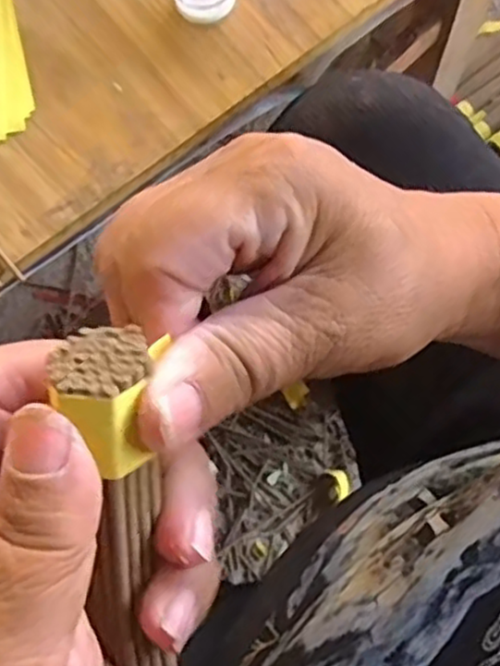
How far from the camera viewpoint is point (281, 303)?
170 mm

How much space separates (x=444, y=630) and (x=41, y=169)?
1.069 feet

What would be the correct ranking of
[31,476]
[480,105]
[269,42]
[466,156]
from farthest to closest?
[480,105] → [269,42] → [466,156] → [31,476]

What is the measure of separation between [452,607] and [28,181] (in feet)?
1.05

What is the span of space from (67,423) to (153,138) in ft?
0.98

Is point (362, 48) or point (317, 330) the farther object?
point (362, 48)

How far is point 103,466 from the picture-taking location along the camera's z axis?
0.502 ft

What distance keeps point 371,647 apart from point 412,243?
12.0cm

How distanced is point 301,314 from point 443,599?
10.2 centimetres

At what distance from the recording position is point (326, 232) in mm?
168

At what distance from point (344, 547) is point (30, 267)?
0.735 feet

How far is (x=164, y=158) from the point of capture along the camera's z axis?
1.365ft

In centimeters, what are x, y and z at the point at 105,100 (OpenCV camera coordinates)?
(-8.4, -13.7, 42.2)

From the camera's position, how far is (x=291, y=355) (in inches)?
6.64

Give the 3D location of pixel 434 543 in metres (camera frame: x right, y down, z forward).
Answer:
(0.062, 0.070, 0.242)

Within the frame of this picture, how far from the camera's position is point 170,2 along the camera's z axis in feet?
1.42

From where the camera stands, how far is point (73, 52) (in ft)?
1.41

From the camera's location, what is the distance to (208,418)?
15.9 cm

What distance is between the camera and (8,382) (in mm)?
159

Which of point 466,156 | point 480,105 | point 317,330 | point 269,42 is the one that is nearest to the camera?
point 317,330

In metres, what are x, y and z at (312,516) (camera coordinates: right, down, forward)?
(0.069, 0.199, 0.790)

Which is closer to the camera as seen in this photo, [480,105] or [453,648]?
[453,648]

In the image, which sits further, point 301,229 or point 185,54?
point 185,54
